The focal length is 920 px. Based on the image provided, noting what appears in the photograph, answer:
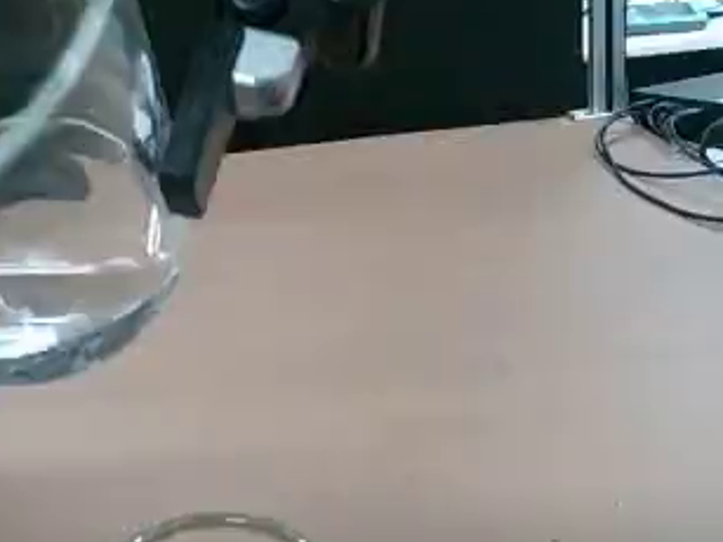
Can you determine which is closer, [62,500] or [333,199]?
[62,500]

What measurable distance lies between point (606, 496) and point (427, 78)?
0.932 m

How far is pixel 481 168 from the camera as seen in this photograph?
1.105 meters

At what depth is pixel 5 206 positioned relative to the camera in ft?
0.637

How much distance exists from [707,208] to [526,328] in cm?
32.1

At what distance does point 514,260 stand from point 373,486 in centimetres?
35.6

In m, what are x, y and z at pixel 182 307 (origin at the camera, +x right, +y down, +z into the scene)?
(-0.151, 0.031, 0.756)

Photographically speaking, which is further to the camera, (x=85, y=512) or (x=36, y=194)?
(x=85, y=512)

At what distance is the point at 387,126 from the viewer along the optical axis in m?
1.330

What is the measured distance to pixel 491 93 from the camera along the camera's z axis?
4.345 feet

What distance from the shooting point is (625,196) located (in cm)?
94.6

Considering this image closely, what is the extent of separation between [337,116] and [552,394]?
0.826 meters

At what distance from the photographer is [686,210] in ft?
2.904

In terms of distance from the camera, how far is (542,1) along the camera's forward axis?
4.227 feet

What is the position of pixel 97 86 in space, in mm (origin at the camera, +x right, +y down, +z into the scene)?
(-56, -39, 190)

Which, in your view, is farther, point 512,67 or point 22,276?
point 512,67

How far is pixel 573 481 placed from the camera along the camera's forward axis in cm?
47.7
